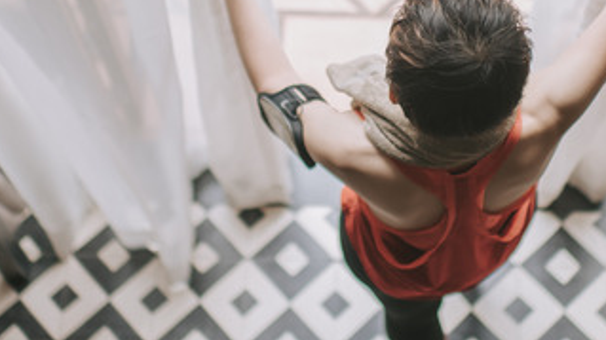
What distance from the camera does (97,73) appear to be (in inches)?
61.1

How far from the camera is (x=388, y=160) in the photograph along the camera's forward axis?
40.7 inches

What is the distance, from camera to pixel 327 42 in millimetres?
2179

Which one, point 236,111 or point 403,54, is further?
point 236,111

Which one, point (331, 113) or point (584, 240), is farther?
point (584, 240)

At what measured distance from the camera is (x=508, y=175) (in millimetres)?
1071

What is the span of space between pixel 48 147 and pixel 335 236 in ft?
1.92

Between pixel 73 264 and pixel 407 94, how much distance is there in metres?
1.26

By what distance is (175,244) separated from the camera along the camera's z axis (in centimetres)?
185

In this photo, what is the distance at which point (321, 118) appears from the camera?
1.08 meters

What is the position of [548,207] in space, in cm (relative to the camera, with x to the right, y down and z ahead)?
(50, 8, 197)

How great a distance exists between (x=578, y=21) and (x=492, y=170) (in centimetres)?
63

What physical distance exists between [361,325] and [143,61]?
687mm

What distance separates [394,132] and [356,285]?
968 mm

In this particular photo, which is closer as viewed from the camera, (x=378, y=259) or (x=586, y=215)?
(x=378, y=259)

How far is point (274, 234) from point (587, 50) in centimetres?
102

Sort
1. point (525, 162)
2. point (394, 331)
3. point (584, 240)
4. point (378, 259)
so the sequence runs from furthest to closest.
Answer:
1. point (584, 240)
2. point (394, 331)
3. point (378, 259)
4. point (525, 162)

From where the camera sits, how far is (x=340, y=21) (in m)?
2.20

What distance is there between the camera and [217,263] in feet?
6.49

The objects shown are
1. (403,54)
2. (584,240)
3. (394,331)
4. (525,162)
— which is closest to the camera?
(403,54)

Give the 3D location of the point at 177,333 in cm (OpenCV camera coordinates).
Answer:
(-24, 31, 192)

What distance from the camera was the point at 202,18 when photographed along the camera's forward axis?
58.1 inches

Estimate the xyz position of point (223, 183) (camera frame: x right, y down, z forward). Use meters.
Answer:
(-0.15, 0.02, 1.92)
